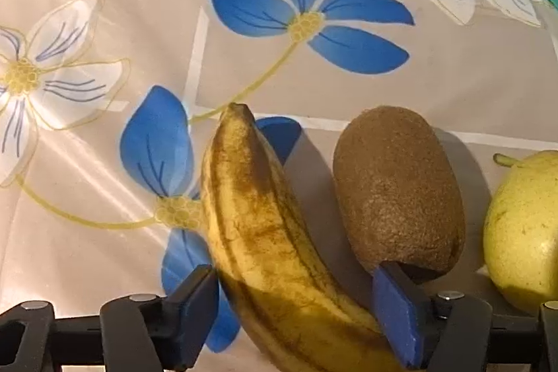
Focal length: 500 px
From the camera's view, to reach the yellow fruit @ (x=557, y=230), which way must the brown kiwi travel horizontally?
Right.
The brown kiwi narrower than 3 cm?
No.
